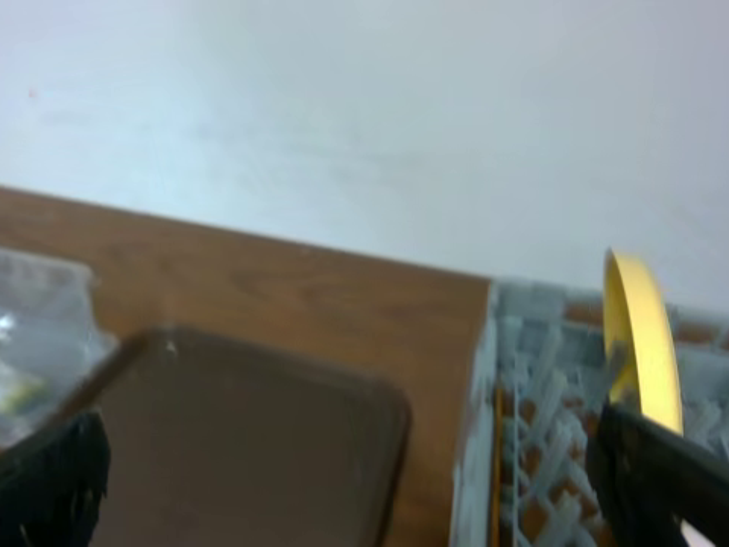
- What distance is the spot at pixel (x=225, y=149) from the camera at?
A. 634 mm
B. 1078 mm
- A.
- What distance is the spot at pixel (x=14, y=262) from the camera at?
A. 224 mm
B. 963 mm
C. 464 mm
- C.
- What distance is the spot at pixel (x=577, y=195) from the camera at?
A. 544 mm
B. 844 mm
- A.
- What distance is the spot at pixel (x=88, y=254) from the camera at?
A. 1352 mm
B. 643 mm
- B.
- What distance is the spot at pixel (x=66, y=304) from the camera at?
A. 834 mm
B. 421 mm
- B.
